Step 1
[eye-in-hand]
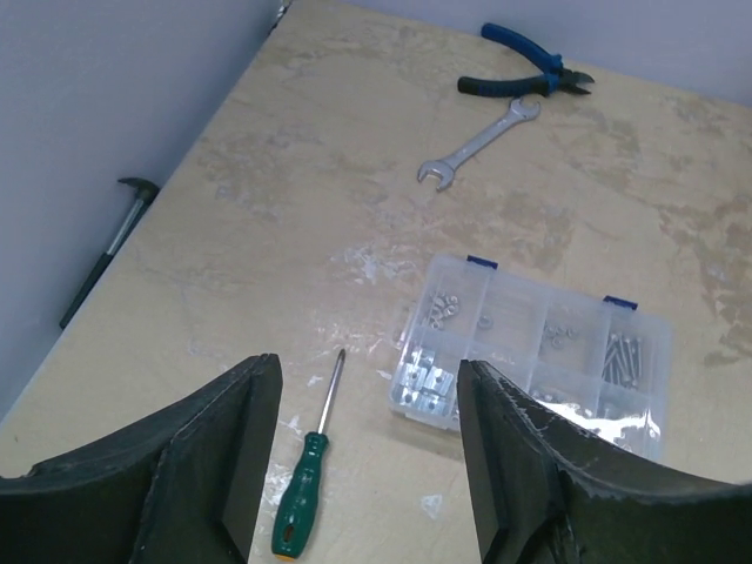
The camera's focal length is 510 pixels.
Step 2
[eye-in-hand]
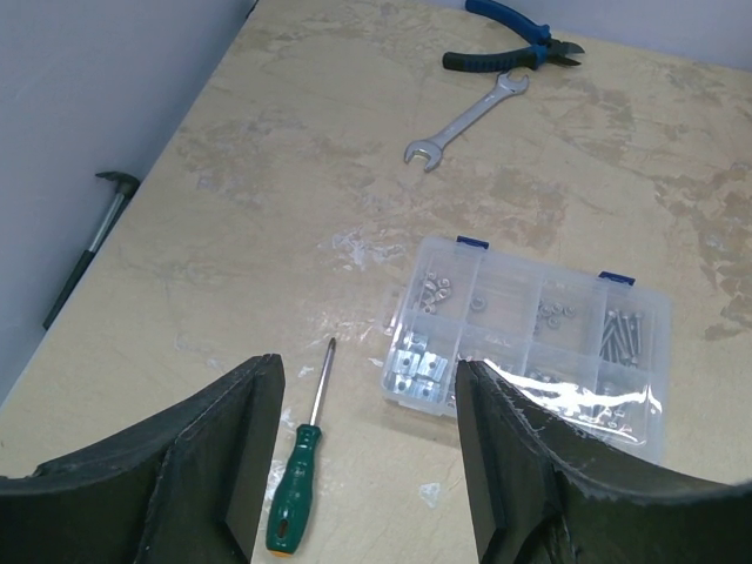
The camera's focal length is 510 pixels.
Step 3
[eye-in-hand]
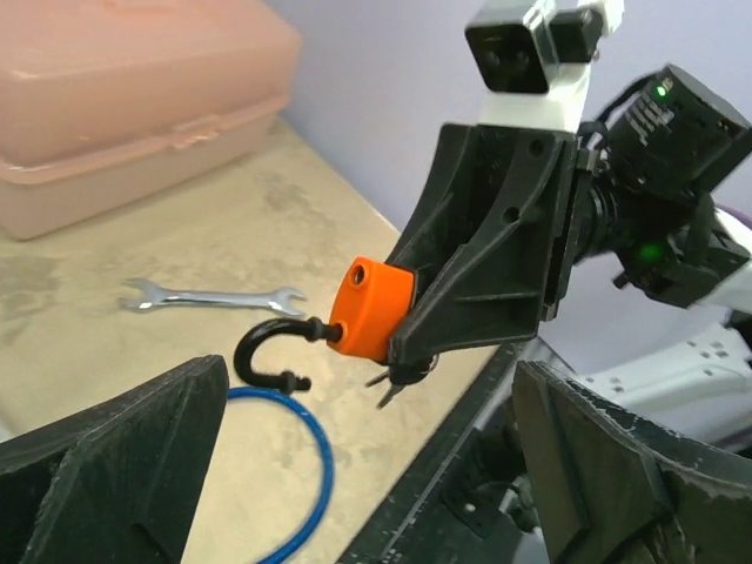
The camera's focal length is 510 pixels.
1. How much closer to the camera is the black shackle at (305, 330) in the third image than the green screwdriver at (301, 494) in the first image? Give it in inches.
5.8 inches
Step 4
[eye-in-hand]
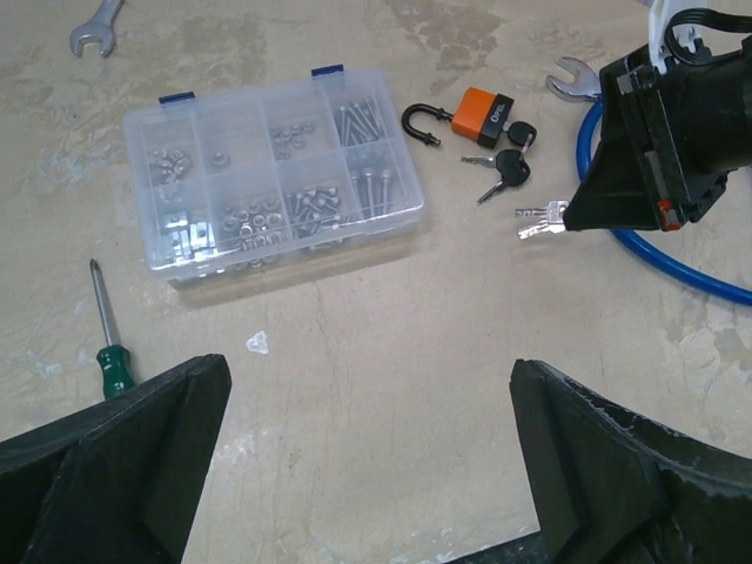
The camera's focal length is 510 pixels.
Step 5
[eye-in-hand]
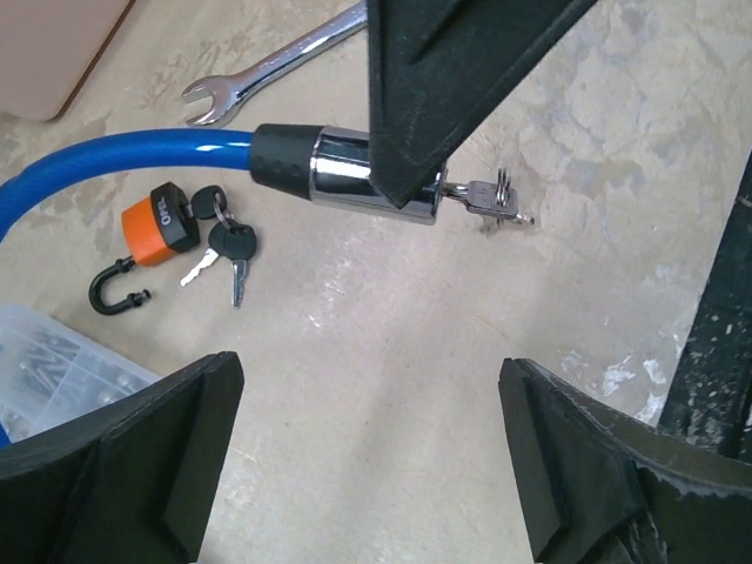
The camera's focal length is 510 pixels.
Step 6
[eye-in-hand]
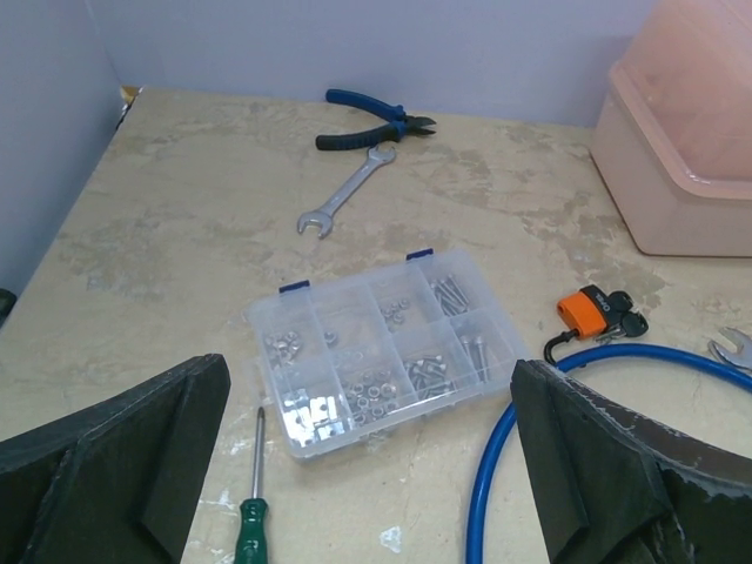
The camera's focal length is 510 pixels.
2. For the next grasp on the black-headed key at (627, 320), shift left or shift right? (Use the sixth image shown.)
right
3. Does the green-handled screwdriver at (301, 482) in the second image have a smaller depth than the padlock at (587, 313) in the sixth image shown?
yep
